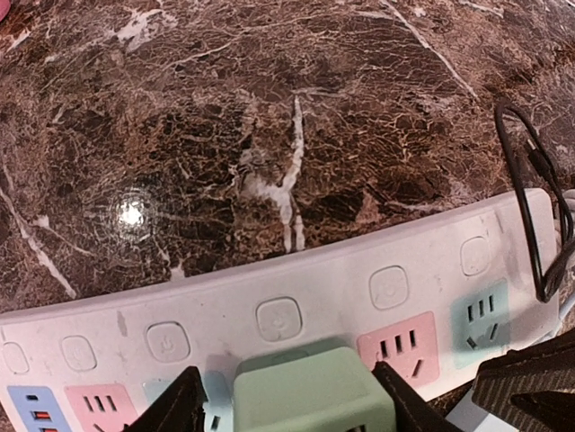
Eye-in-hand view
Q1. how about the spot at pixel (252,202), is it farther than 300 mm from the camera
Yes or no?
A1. no

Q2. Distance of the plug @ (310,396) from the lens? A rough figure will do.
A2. 68 mm

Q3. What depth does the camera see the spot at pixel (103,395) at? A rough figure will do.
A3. 98 mm

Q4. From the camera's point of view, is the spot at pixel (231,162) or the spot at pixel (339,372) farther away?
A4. the spot at pixel (231,162)

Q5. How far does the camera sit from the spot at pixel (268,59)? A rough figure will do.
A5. 135 mm

